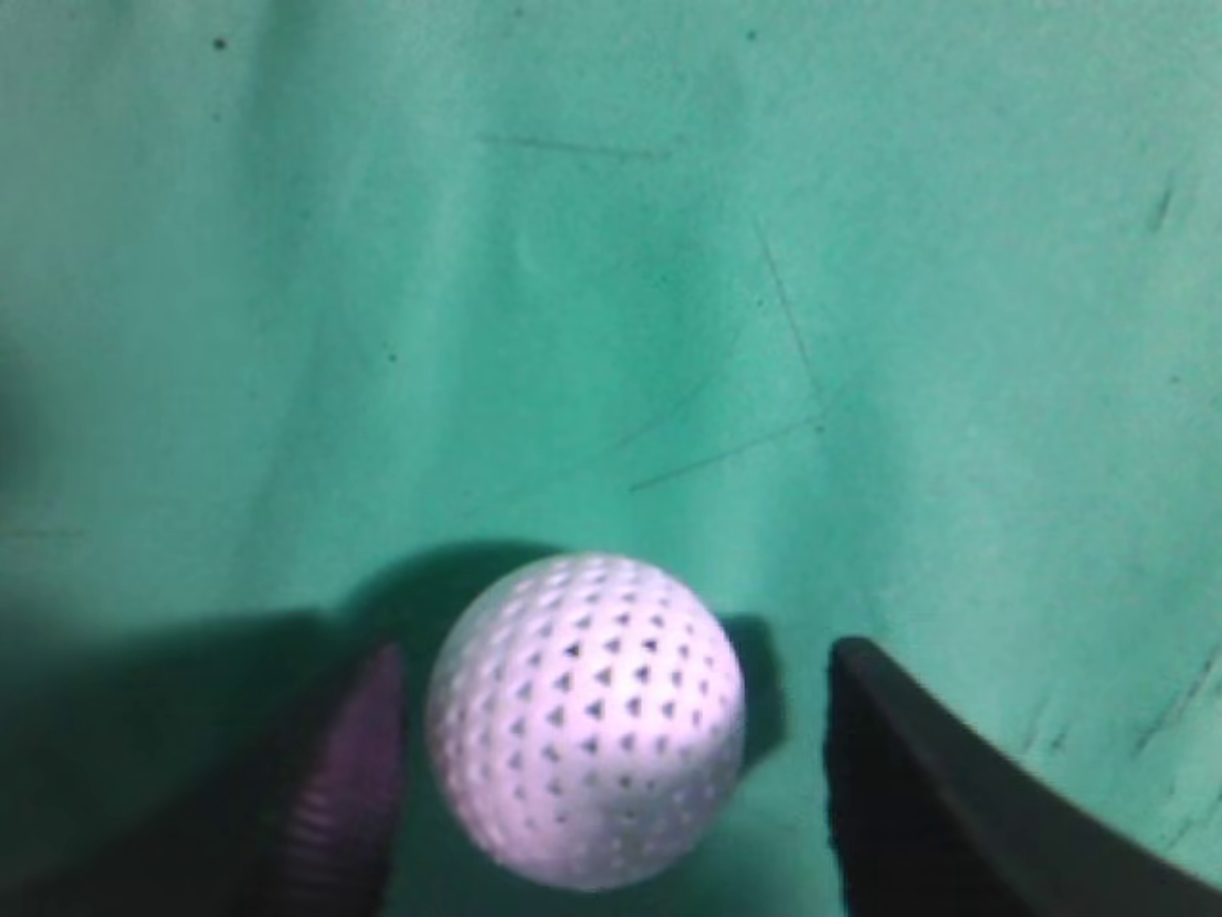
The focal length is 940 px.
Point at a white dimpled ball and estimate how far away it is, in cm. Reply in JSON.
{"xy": [587, 705], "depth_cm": 10.9}
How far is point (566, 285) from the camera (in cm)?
13.8
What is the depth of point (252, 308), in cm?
14.2
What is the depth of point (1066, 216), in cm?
13.2
